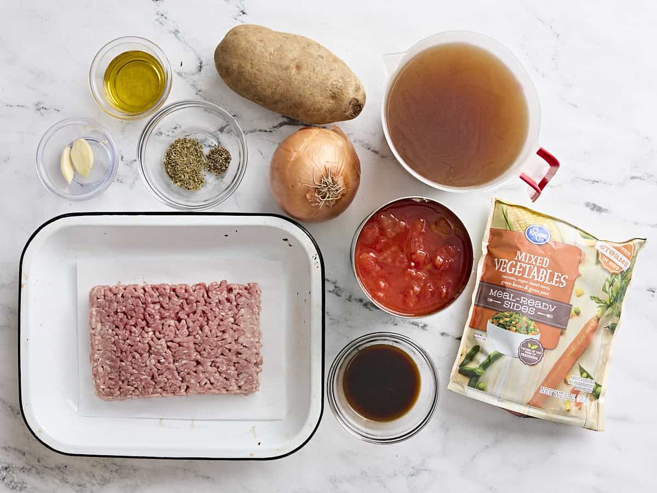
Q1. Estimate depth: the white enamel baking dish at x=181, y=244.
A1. The distance from the camera to the white enamel baking dish at x=181, y=244 comes out to 76.5 centimeters.

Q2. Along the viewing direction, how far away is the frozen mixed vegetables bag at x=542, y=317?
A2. From the lens, the frozen mixed vegetables bag at x=542, y=317 is about 75.9 centimeters away.

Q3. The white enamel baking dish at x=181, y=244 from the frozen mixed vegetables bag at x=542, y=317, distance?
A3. The actual distance between the white enamel baking dish at x=181, y=244 and the frozen mixed vegetables bag at x=542, y=317 is close to 32.3 centimeters.

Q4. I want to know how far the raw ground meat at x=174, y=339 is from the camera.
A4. Measured from the camera, the raw ground meat at x=174, y=339 is 75.2 centimeters away.

